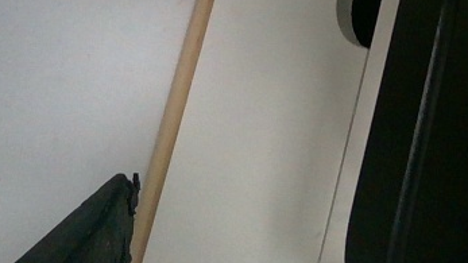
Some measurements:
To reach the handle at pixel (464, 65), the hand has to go right.
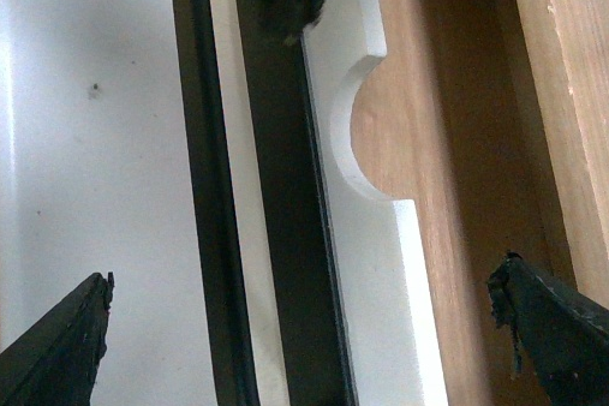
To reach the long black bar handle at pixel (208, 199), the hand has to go left.
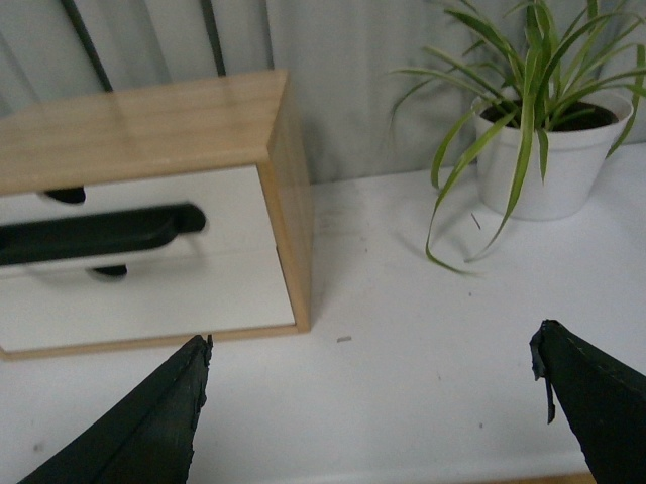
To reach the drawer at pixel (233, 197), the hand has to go left.
